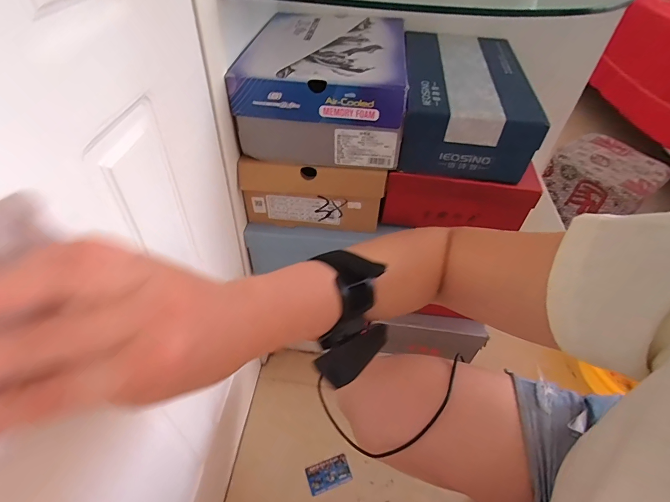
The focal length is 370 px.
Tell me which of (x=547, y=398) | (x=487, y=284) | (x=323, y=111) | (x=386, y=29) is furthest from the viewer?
(x=386, y=29)

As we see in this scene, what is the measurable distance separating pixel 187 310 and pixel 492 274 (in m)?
0.249

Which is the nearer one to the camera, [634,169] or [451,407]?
[451,407]

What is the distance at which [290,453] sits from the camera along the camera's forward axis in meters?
0.770

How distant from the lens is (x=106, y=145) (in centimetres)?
28.1

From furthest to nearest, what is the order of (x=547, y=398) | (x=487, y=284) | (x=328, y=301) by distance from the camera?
(x=547, y=398) → (x=487, y=284) → (x=328, y=301)

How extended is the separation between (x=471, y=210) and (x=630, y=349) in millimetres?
366

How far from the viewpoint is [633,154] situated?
120.7cm

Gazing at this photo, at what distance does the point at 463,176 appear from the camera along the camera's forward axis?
0.542 metres

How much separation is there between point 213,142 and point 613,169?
3.919 ft

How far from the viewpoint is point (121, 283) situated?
167 millimetres

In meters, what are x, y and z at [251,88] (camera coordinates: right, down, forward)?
(-0.106, -0.205, 0.469)

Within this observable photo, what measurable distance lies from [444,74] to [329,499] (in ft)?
2.586

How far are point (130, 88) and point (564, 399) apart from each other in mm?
650

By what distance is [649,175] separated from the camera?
44.87 inches

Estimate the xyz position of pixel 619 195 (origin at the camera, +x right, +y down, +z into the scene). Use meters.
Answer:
(0.812, -0.158, 1.067)

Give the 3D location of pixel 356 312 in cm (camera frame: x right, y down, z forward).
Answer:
(1.8, 5.0, 30.2)

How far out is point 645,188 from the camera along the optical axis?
42.03 inches

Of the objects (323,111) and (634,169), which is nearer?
(323,111)

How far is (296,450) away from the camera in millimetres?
776

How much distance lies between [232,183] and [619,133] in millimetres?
2311

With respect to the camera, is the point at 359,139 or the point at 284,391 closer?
the point at 359,139

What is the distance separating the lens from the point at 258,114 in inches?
19.31
